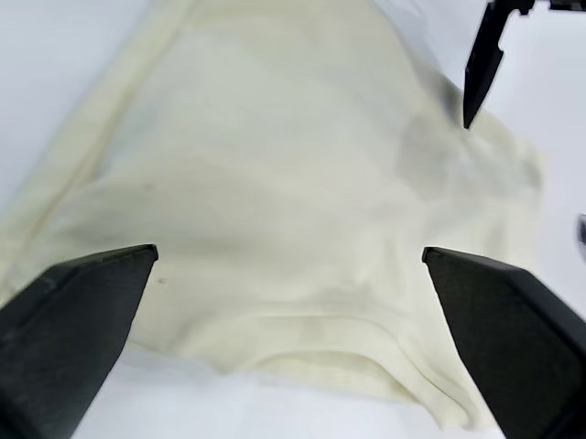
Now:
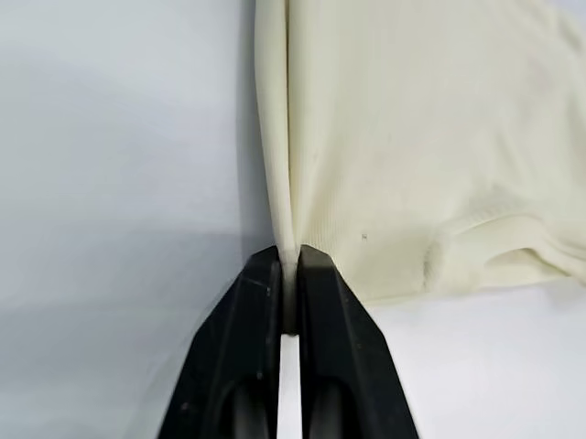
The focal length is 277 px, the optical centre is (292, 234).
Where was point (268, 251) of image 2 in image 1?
on the gripper
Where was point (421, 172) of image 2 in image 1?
[208, 264]
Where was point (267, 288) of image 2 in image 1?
on the gripper
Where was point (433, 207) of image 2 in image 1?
[215, 298]
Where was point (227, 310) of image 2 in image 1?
on the gripper
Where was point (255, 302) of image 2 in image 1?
on the gripper
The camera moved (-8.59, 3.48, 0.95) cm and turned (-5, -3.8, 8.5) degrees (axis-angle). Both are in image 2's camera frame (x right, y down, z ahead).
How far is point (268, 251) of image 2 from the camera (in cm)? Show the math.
In image 1: it moves with the camera, so can't triangulate
Depth ≈ 7.8 cm
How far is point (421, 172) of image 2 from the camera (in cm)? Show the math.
In image 1: (208, 264)
Lens distortion: small
With the camera's turn undone = (208, 264) rotated by (5, 3.8, -8.5) degrees = (232, 250)
Parallax in x = 232 - 421 = -189 px
Pixels from centre = 232 - 292 = -60 px
Depth = (focal length × move right - pixels from centre × move ahead) / parallax = (277 × (-8.59) - (-60) × 0.95) / (-189) = (-2379.43 - (-57)) / (-189) = -2322.43 / (-189) = 12.3 cm
